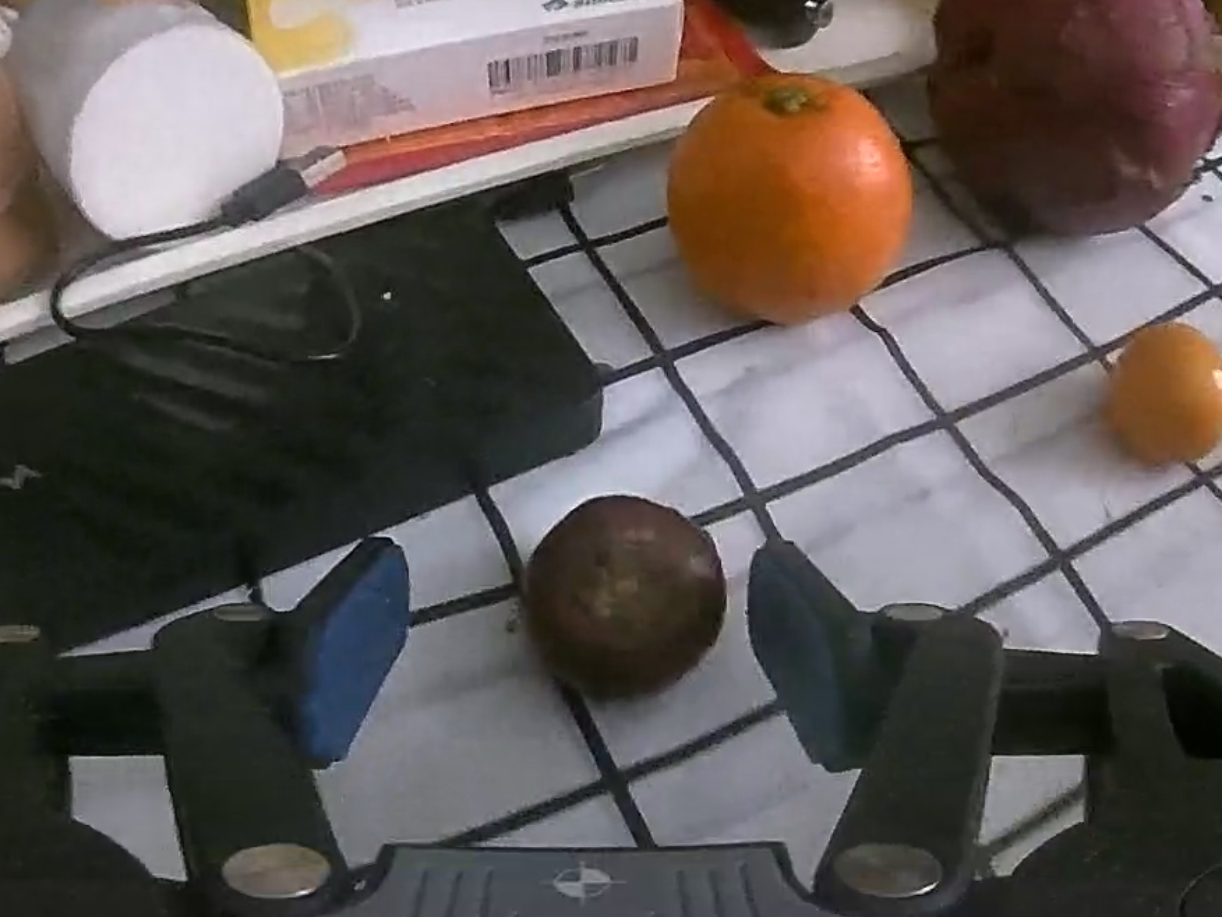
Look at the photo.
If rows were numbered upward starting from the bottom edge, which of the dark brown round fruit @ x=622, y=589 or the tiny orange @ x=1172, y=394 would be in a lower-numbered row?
the dark brown round fruit
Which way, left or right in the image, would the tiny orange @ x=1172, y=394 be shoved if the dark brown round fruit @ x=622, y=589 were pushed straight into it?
right
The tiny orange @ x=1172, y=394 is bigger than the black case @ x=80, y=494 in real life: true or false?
false
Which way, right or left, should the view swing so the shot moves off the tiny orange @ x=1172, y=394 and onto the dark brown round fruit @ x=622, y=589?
left
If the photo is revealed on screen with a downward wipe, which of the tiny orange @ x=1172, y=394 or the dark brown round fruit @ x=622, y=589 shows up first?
the tiny orange
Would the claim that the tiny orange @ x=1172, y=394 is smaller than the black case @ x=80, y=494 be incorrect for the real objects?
no
